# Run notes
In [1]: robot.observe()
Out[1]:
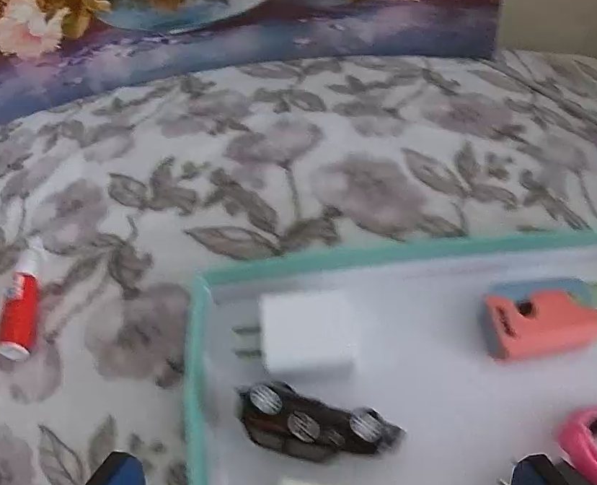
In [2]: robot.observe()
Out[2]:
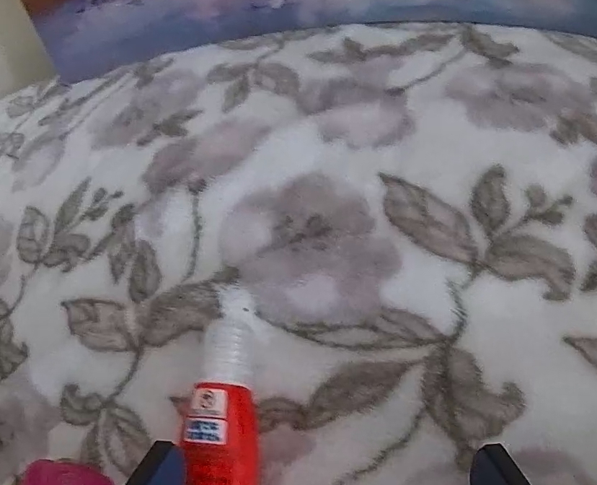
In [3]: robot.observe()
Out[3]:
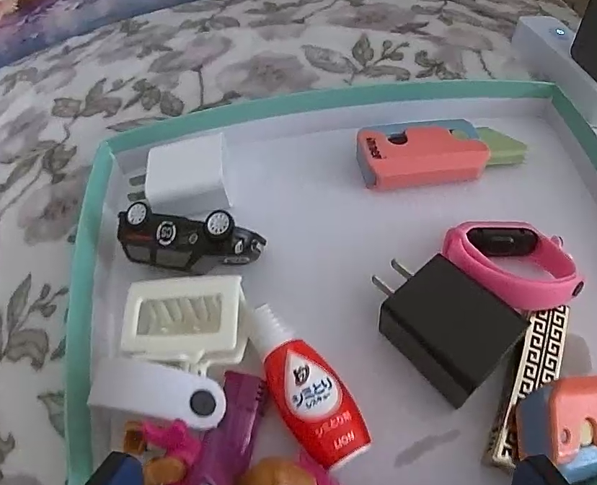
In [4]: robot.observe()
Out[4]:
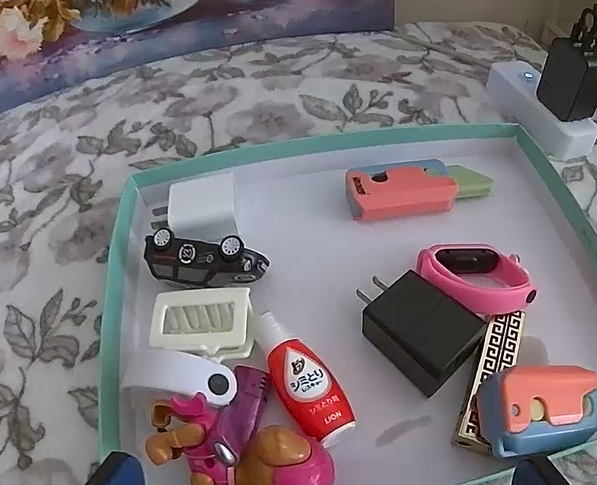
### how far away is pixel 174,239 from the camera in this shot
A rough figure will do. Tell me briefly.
Approximately 25cm.

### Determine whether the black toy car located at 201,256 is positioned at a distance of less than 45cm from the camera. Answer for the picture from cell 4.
yes

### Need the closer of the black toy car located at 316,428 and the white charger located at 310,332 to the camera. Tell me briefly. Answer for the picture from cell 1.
Closer: the black toy car

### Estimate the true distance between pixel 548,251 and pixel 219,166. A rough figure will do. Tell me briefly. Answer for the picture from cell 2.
Somewhere around 15cm.

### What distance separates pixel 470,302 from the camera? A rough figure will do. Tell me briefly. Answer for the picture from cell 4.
Maybe 21cm.

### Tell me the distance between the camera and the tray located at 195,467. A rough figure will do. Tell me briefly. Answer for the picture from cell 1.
I'd say 16cm.

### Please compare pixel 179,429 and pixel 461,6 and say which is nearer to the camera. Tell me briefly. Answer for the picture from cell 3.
The nearer one is pixel 179,429.

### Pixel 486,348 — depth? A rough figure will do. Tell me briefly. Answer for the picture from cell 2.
About 13cm from the camera.

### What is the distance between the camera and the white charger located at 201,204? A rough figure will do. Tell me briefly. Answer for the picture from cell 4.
It's about 27cm away.

